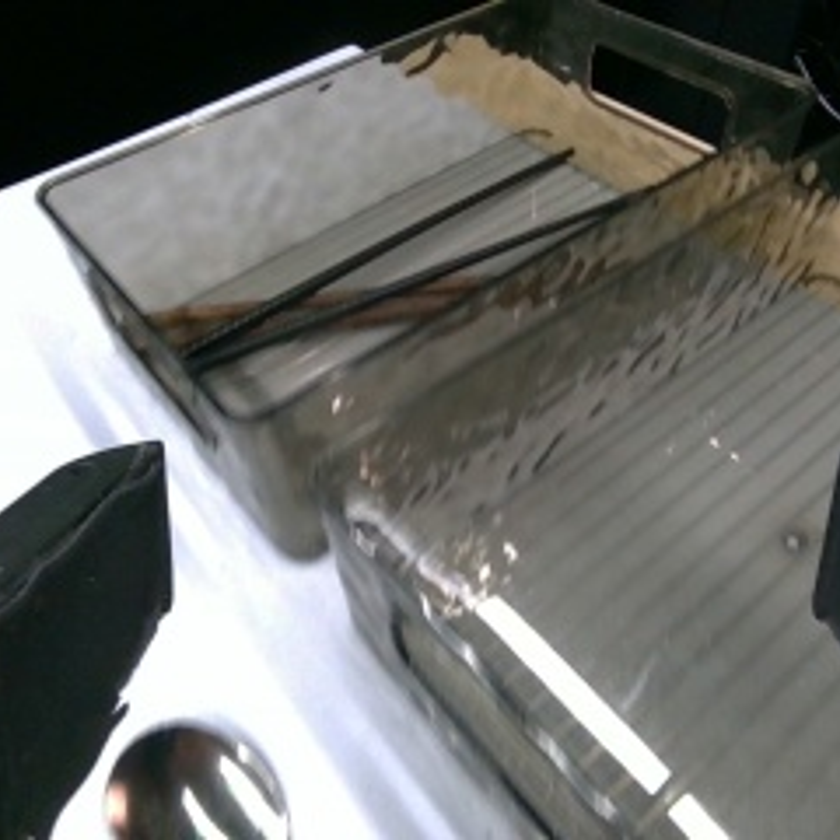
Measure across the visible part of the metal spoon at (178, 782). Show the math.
True size: about 4.4 cm
Edges: (110, 782), (274, 782)
Size in pixels = 274 - 110 = 164 px
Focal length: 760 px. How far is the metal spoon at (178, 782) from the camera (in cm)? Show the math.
Depth = focal length * true size / size in pixels = 760 * 4.4 / 164 = 20.4 cm
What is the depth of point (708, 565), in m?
0.246
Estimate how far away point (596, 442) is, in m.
0.281
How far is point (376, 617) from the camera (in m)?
0.201
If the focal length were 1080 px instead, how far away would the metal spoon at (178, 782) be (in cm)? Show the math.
Depth = focal length * true size / size in pixels = 1080 * 4.4 / 164 = 29.0 cm
